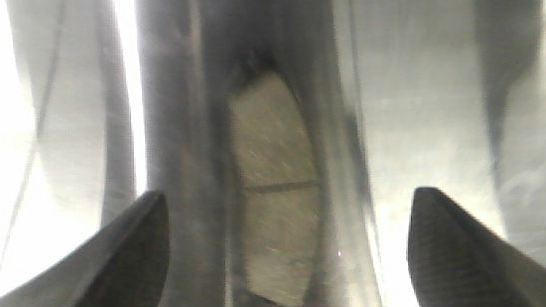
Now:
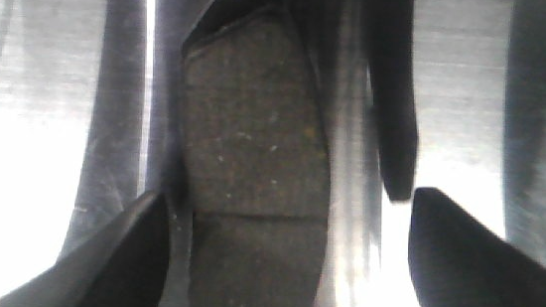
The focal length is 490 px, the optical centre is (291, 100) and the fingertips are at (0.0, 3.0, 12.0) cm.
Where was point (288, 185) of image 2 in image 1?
[292, 164]
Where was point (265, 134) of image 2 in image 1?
[276, 135]
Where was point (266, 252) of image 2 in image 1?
[284, 209]
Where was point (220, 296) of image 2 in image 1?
[260, 244]
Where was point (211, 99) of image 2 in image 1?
[246, 120]
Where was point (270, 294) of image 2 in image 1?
[290, 239]
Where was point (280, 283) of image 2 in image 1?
[296, 230]
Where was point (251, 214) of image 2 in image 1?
[273, 184]
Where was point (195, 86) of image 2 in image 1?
[236, 114]
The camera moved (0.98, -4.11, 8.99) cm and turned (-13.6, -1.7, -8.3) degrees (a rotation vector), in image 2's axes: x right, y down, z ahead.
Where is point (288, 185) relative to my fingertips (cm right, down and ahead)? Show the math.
In image 1: (292, 164)
Lens distortion: small
Corrected for the turn = (292, 164) rotated by (13.6, 1.7, 8.3) degrees = (306, 48)
Parallax in y = 48 − 185 = -137 px
Pixels from centre = 48 − 100 = -52 px
Depth = (focal length × move down − pixels from centre × move ahead) / parallax = (490 × (-4.11) − (-52) × 8.99) / (-137) = (-2013.9 − (-467.48)) / (-137) = -1546.42 / (-137) = 11.3 cm
Right of the camera = (x − centre x) × depth / focal length = (288 − 291) × 11.3 / 490 = -0.1 cm
Down from the camera = (y − centre y) × depth / focal length = (185 − 100) × 11.3 / 490 = 2.0 cm
Offset = (right, down, depth) − fingertips = (-0.1, 2.0, 11.3) − (0.0, 3.0, 12.0) = (-0.1, -1.0, -0.7) cm
If I closed now, would that point be between the fingertips? maybe
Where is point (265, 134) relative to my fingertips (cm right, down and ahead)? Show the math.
In image 1: (276, 135)
Lens distortion: small
Corrected for the turn = (276, 135) rotated by (13.6, 1.7, 8.3) degrees = (294, 17)
Parallax in y = 17 − 134 = -117 px
Pixels from centre = 17 − 100 = -83 px
Depth = (focal length × move down − pixels from centre × move ahead) / parallax = (490 × (-4.11) − (-83) × 8.99) / (-117) = (-2013.9 − (-746.17)) / (-117) = -1267.73 / (-117) = 10.8 cm
Right of the camera = (x − centre x) × depth / focal length = (265 − 291) × 10.8 / 490 = -0.6 cm
Down from the camera = (y − centre y) × depth / focal length = (134 − 100) × 10.8 / 490 = 0.7 cm
Offset = (right, down, depth) − fingertips = (-0.6, 0.7, 10.8) − (0.0, 3.0, 12.0) = (-0.6, -2.3, -1.2) cm
If I closed now, would that point be between the fingertips? no
